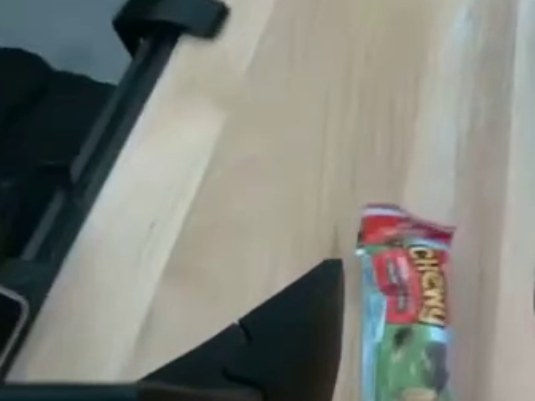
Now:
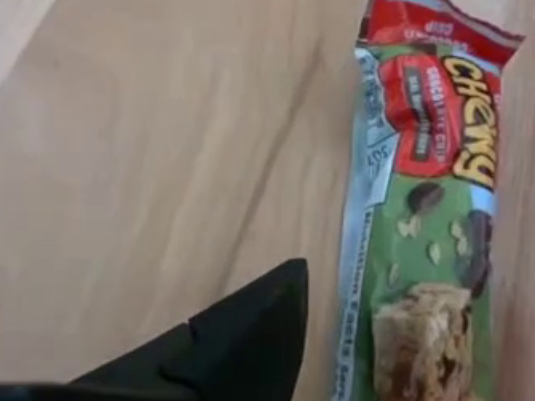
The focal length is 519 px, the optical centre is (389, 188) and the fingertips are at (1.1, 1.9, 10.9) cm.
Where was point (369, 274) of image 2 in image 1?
[378, 386]
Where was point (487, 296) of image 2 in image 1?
[448, 394]
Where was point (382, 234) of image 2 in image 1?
[382, 361]
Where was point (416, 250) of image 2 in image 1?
[401, 369]
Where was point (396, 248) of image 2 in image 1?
[391, 369]
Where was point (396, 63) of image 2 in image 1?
[381, 256]
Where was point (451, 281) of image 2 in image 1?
[422, 386]
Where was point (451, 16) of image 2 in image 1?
[411, 219]
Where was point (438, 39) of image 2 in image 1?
[405, 231]
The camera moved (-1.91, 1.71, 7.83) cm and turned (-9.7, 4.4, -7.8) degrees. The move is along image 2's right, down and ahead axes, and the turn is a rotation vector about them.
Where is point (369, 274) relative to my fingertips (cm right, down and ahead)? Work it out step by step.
In image 1: (378, 386)
Lens distortion: small
Corrected for the turn = (378, 386) rotated by (9.7, -4.4, 7.8) degrees = (320, 286)
Disparity in x = 320 - 369 = -49 px
Pixels from centre = 320 - 389 = -69 px
Depth = (focal length · move right - pixels from centre · move ahead) / disparity = (519 · (-1.91) - (-69) · 7.83) / (-49) = (-991.29 - (-540.27)) / (-49) = -451.02 / (-49) = 9.2 cm
Right of the camera = (x - centre x) · depth / focal length = (369 - 389) · 9.2 / 519 = -0.4 cm
Down from the camera = (y - centre y) · depth / focal length = (274 - 188) · 9.2 / 519 = 1.5 cm
Offset = (right, down, depth) - fingertips = (-0.4, 1.5, 9.2) - (1.1, 1.9, 10.9) = (-1.5, -0.4, -1.7) cm
Between the fingers? yes
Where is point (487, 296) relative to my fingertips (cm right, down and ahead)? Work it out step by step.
In image 1: (448, 394)
Lens distortion: small
Corrected for the turn = (448, 394) rotated by (9.7, -4.4, 7.8) degrees = (385, 301)
Disparity in x = 385 - 487 = -102 px
Pixels from centre = 385 - 389 = -4 px
Depth = (focal length · move right - pixels from centre · move ahead) / disparity = (519 · (-1.91) - (-4) · 7.83) / (-102) = (-991.29 - (-31.32)) / (-102) = -959.97 / (-102) = 9.4 cm
Right of the camera = (x - centre x) · depth / focal length = (487 - 389) · 9.4 / 519 = 1.8 cm
Down from the camera = (y - centre y) · depth / focal length = (296 - 188) · 9.4 / 519 = 2.0 cm
Offset = (right, down, depth) - fingertips = (1.8, 2.0, 9.4) - (1.1, 1.9, 10.9) = (0.7, 0.1, -1.5) cm
Between the fingers? yes
